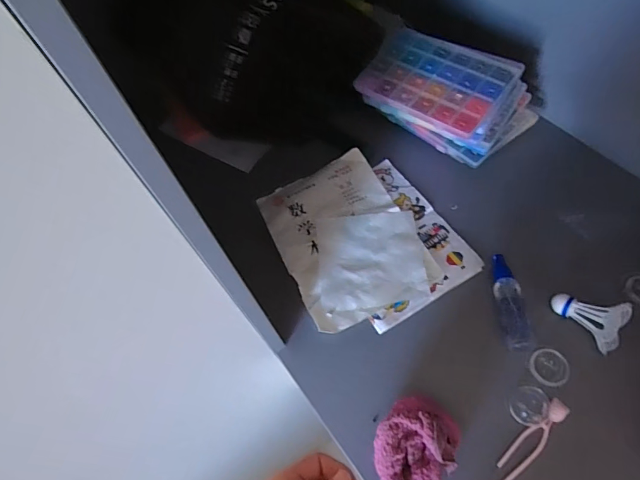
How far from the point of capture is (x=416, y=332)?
515 millimetres

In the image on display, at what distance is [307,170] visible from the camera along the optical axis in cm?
71.9

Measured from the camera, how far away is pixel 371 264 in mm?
572

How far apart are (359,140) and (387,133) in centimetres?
4.9

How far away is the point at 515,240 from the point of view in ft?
1.918

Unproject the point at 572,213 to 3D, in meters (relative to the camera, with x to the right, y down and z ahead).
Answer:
(0.371, -0.040, 0.594)

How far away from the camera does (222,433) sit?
0.799 meters

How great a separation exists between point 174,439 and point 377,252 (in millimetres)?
459

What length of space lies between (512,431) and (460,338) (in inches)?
4.40

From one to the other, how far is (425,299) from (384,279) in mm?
60

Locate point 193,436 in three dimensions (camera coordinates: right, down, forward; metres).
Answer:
(-0.216, 0.340, 0.744)

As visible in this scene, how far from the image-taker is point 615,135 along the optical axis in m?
0.623

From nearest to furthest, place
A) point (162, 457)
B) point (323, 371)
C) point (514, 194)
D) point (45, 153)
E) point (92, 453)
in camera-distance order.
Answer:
1. point (45, 153)
2. point (323, 371)
3. point (92, 453)
4. point (514, 194)
5. point (162, 457)

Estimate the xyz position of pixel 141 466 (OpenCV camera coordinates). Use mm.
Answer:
(-270, 347, 665)

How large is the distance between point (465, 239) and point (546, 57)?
316mm

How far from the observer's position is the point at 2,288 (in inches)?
13.52

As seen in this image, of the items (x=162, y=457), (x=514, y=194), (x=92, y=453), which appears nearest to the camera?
(x=92, y=453)

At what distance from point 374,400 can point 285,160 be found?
41.5cm

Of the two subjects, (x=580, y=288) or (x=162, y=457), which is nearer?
(x=580, y=288)

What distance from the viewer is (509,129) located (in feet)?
2.002

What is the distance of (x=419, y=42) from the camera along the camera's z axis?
61.6 cm

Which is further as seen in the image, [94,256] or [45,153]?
[94,256]

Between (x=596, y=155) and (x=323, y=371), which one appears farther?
(x=596, y=155)
